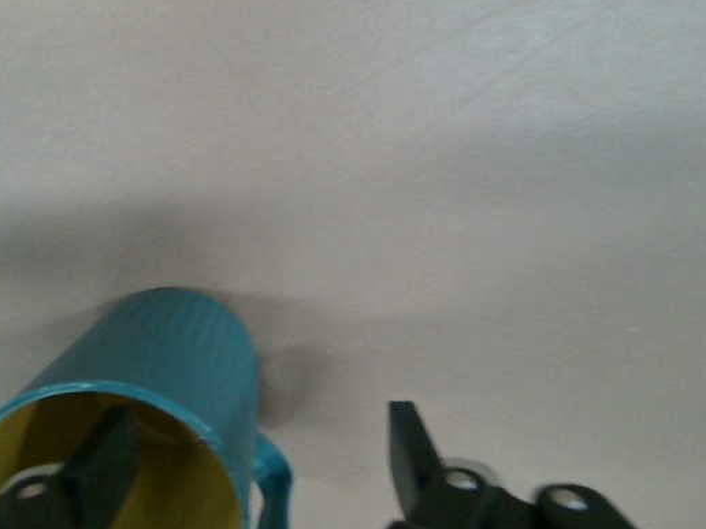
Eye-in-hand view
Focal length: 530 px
How far is it, along the gripper's heading, from the fingertips to the handle at 272,499?
Close to 6.0 cm.
Is the cup at 175,362 positioned less than 5.7 cm from the arm's fingertips?
yep
In the robot's wrist image, does the tool tip move up or down to aim at the handle at 272,499?
Move the hand down.
